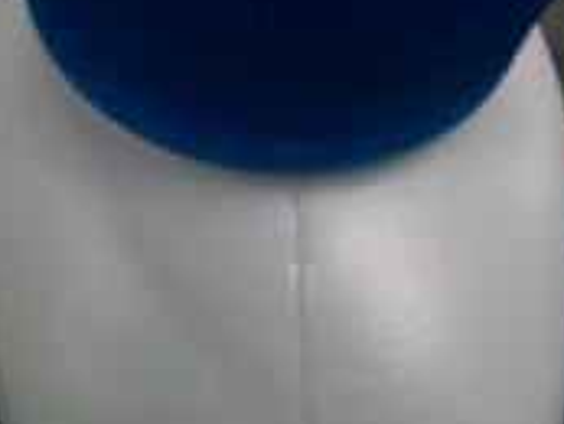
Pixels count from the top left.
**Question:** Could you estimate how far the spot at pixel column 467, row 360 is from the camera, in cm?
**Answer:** 6.7 centimeters

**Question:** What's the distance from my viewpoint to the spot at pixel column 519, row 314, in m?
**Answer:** 0.071 meters

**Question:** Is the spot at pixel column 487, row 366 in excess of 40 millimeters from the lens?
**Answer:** Yes

